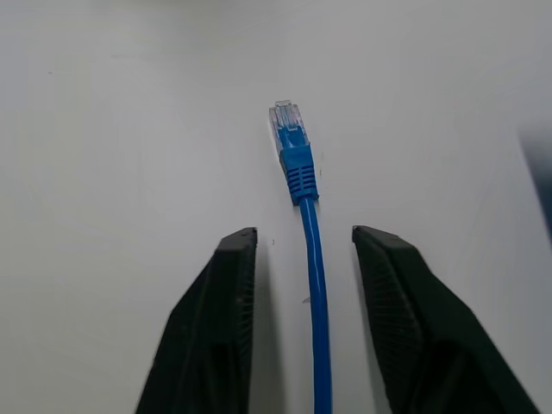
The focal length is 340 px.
Not the pixel distance, the real one: how far is the spot at pixel column 317, row 130 from the spot at pixel column 342, row 267?
2.2 inches
Farther one, the spot at pixel column 394, row 294 or the spot at pixel column 317, row 130?
the spot at pixel column 317, row 130
I'd like the distance from the camera to the spot at pixel column 342, row 267.
4.3 inches
How far does the camera sit from the spot at pixel column 131, row 55?
5.9 inches
